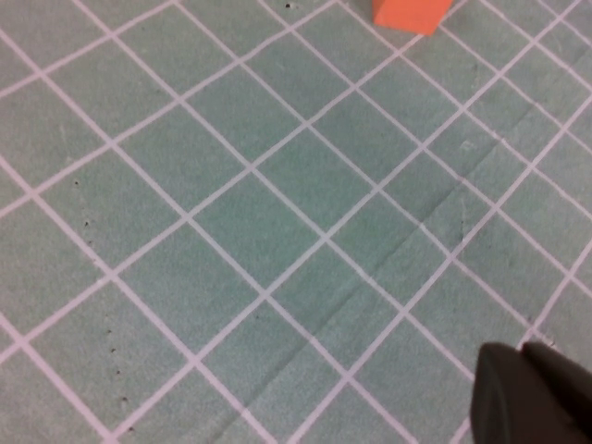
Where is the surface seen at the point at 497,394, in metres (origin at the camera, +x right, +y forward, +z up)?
(0.035, 0.095, -0.028)

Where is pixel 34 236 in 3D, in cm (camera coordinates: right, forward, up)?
(-10.3, 22.8, -0.3)

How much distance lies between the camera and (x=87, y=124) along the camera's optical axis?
0.835 ft

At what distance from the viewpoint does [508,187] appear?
29.6 cm

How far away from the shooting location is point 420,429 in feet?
0.754

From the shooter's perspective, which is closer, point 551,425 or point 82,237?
point 551,425

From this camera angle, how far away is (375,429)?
0.740 feet

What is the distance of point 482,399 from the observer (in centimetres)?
10.9

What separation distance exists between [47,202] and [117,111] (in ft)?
0.180

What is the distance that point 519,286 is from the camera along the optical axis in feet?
0.889

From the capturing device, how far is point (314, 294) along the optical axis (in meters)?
0.244

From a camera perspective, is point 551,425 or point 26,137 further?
point 26,137

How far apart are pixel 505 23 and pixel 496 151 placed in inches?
4.02

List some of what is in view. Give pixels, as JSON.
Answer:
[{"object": "orange cube", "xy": [409, 14]}]

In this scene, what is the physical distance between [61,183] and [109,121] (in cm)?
3.8

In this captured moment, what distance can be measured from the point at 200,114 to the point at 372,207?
95mm

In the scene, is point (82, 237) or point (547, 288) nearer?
point (82, 237)

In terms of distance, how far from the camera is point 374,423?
22.6 cm
